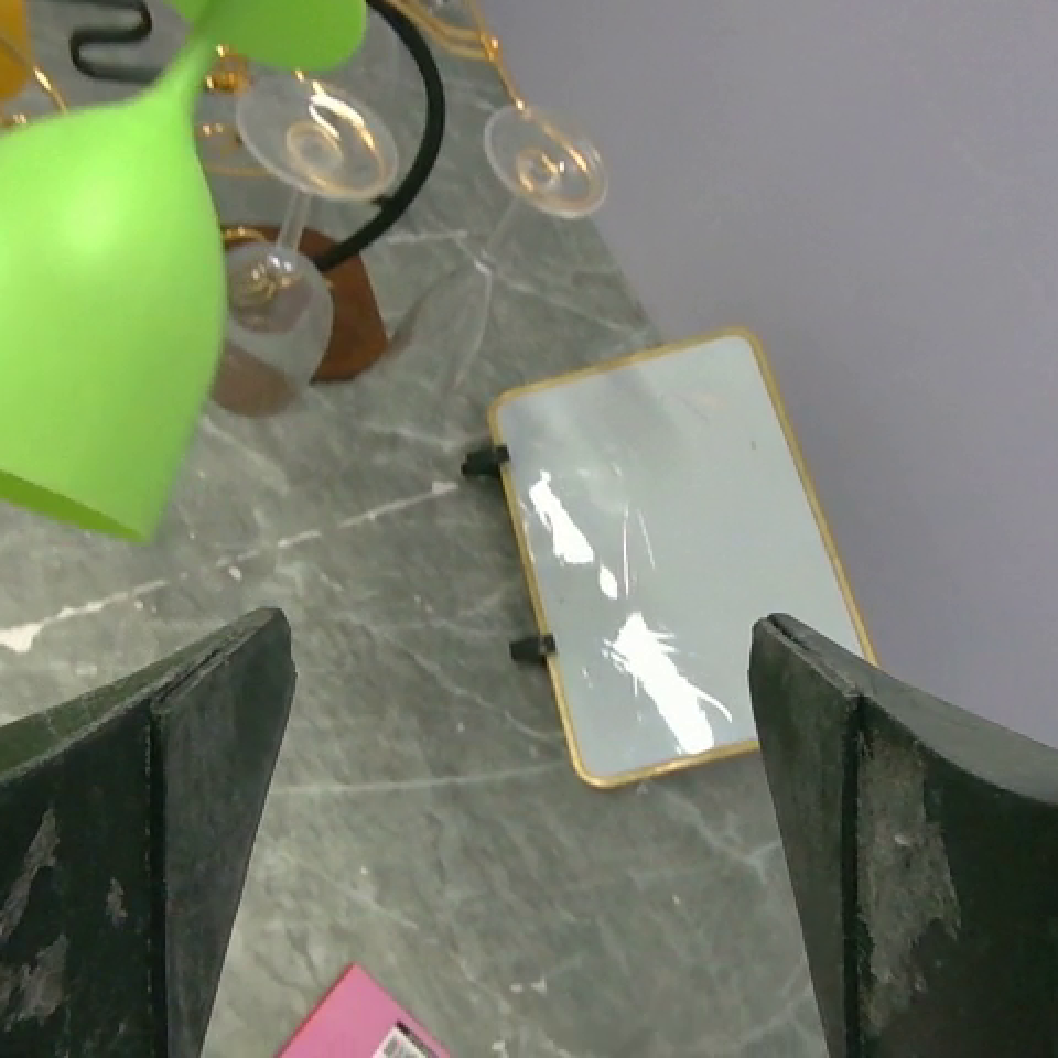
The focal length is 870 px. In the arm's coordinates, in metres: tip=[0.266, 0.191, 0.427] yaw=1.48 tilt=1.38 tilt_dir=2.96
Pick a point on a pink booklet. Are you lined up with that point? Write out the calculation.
Pink booklet: at (358, 1023)
Spot straight below the gripper: (238, 861)
Gap right in the image ≈ 0.076 m
Gap up in the image ≈ -0.080 m
Image right, in the arm's axes = (cos(yaw), sin(yaw)) = (cos(1.48), sin(1.48)) = (0.091, 0.996)
Image up, in the arm's axes = (-sin(yaw), cos(yaw)) = (-0.996, 0.091)
Move = gap right × image right + gap up × image up = 0.076 × (0.091, 0.996) + (-0.080) × (-0.996, 0.091) = (0.087, 0.068) m
Target = tip + move = (0.266, 0.191) + (0.087, 0.068) = (0.353, 0.259) m
Length of the move = √(0.087² + 0.068²) = 0.110 m
Lined up (within 0.02 m)? 0.110 ≥ 0.02, so no
